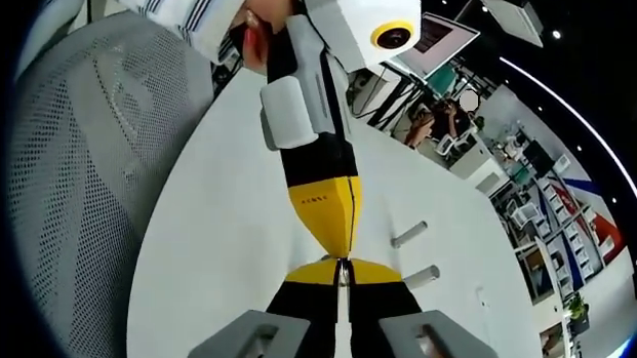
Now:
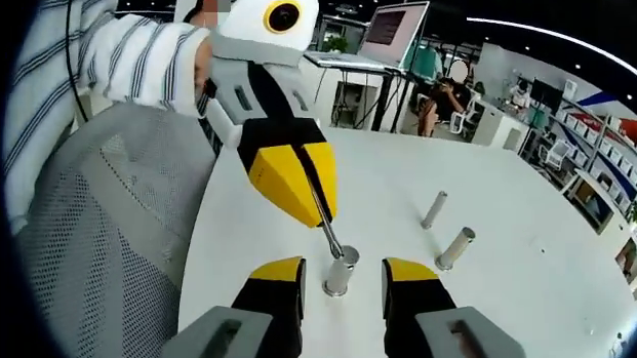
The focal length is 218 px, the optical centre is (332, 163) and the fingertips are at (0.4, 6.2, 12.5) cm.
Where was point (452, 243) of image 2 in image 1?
[416, 273]
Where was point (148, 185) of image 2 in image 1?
[131, 97]
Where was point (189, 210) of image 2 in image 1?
[168, 148]
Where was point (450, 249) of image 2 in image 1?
[413, 278]
